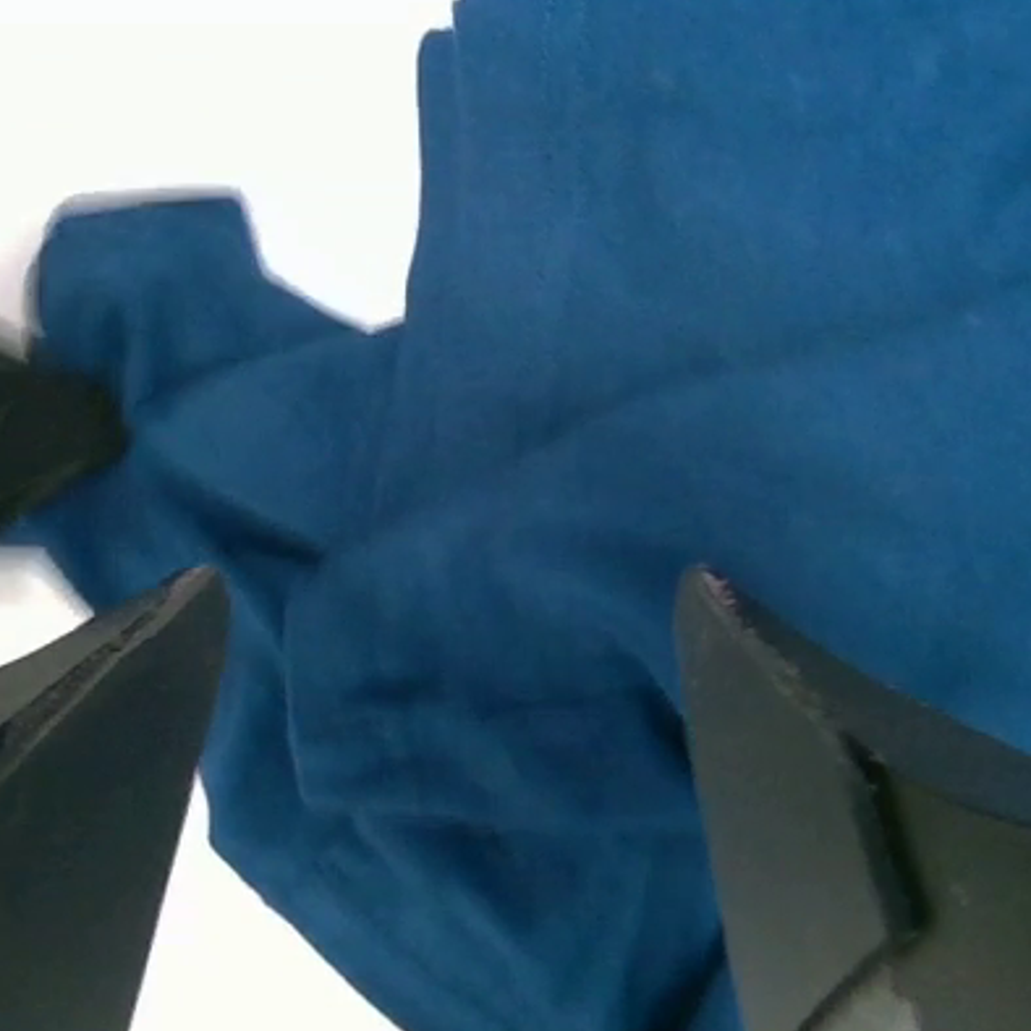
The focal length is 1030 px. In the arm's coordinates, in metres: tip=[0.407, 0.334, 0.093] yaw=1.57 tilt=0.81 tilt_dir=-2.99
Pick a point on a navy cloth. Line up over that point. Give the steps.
Navy cloth: pixel (872, 265)
Where the gripper would land: (509, 533)
Error right in the image ≈ 0.069 m
Error up in the image ≈ 0.053 m
Image right, in the arm's axes = (cos(yaw), sin(yaw)) = (cos(1.57), sin(1.57)) = (0.001, 1.000)
Image up, in the arm's axes = (-sin(yaw), cos(yaw)) = (-1.000, 0.001)
Move = error right × image right + error up × image up = 0.069 × (0.001, 1.000) + 0.053 × (-1.000, 0.001) = (-0.053, 0.069) m
Goal = tip + move = (0.407, 0.334) + (-0.053, 0.069) = (0.354, 0.403) m
Distance to move = √((-0.053)² + 0.069²) = 0.087 m
Lined up before moving (within 0.02 m)? 0.087 ≥ 0.02, so no
